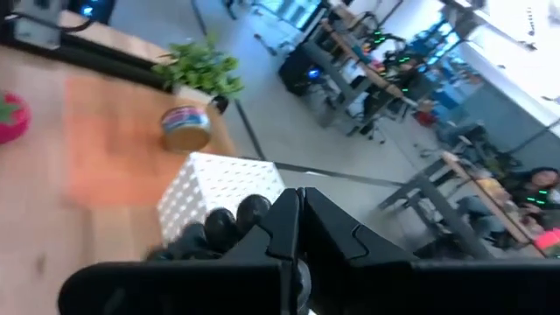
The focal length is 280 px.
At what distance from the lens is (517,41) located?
4459mm

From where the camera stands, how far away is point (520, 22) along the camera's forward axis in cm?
438.4

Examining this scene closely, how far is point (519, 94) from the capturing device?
4507 millimetres

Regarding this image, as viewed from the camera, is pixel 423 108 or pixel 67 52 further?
pixel 423 108

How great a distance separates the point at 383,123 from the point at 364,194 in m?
2.453

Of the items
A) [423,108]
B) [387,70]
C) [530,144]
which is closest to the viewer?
[387,70]

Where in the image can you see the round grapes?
(229,221)

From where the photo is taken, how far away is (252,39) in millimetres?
4154

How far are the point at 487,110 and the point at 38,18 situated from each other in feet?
19.327

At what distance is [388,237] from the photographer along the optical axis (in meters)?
2.669

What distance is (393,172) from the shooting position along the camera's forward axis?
3914 mm

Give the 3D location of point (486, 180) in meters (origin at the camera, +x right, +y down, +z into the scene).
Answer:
(1.855, 0.227, 2.516)

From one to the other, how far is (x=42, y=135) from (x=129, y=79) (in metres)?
0.221

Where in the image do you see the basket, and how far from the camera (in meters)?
[222,189], 0.440 meters

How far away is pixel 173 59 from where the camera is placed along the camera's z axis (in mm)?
546

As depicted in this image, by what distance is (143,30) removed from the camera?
2.496m

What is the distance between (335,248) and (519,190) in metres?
3.373

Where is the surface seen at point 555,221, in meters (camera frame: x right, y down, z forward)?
(2.441, 0.588, 2.487)

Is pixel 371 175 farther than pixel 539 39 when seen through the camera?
No
